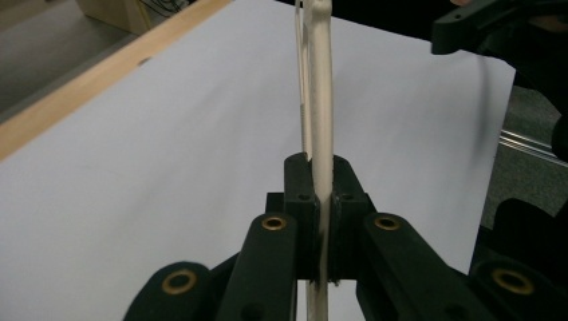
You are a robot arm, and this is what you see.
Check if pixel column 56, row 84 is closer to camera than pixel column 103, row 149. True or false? False
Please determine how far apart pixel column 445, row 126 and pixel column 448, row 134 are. Straight-line distance, pixel column 445, row 126 to pixel column 448, row 134: 1.3 centimetres.
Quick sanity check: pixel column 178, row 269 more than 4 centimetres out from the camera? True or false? True
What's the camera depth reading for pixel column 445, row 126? The distance from the camera to pixel column 445, row 126 is 36.2 centimetres.
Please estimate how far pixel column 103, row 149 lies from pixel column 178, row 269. The distance separating pixel column 103, row 149 and pixel column 178, row 269 is roughly 35.4 centimetres.
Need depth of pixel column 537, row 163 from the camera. The picture puts pixel column 537, row 163 at a depth of 113.3 centimetres.
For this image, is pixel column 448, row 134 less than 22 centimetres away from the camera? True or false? False
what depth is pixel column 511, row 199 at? Pixel column 511, row 199 lies at roughly 43.8 centimetres from the camera.
